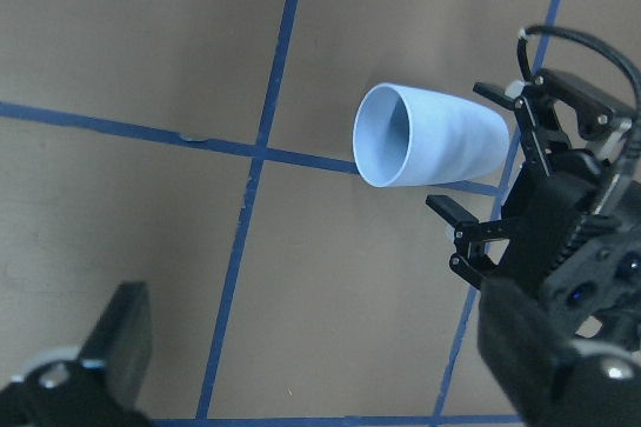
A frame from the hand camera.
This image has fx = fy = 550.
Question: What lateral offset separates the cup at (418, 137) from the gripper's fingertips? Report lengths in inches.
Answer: Roughly 3.3 inches right for the cup at (418, 137).

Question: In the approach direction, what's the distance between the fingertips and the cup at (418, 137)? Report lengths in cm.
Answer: 23.5 centimetres ahead.

